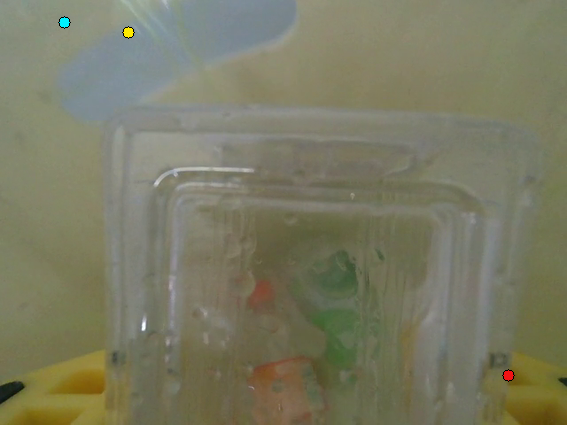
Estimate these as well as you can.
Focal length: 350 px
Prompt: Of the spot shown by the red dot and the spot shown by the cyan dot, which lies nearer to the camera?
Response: the spot shown by the red dot

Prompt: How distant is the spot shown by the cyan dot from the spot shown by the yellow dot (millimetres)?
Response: 16 mm

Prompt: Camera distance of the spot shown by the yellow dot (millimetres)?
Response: 103 mm

